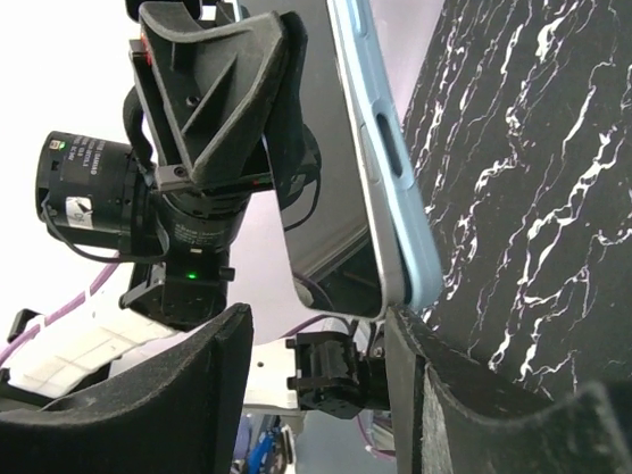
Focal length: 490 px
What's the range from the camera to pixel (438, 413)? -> Looking through the camera, pixel (438, 413) is about 70 millimeters away.
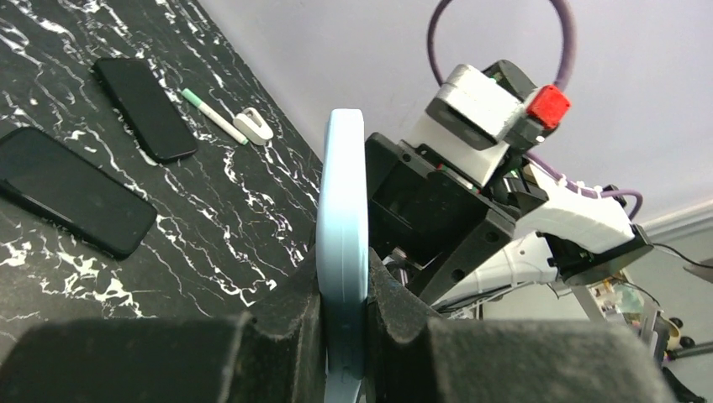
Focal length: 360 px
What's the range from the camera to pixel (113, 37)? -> Looking through the camera, pixel (113, 37) is about 498 millimeters away.
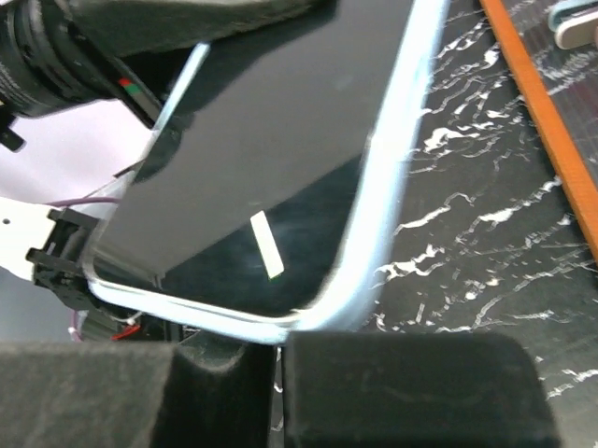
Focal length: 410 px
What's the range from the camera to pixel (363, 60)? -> Looking through the camera, pixel (363, 60) is about 92 millimeters away.
